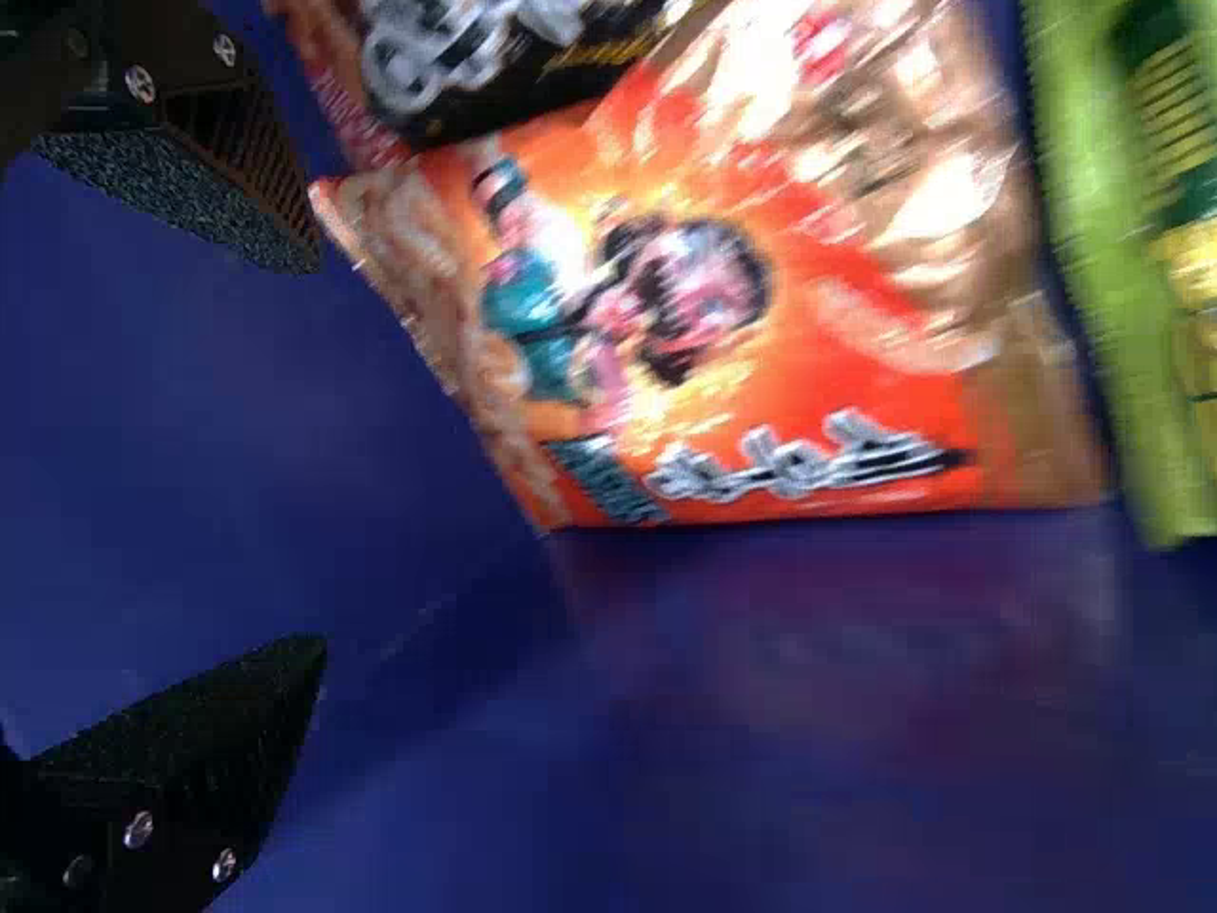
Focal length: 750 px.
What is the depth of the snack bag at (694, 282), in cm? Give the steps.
True size ≈ 14.2 cm
Edge pixels: (637, 66), (757, 518)
Size in pixels = √((757 - 637)² + (518 - 66)²) = 468 px
Distance from the camera = focal length × true size / size in pixels = 750 × 14.2 / 468 = 22.8 cm
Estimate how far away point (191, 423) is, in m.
0.259
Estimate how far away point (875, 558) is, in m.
0.228
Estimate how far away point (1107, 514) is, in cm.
20.3
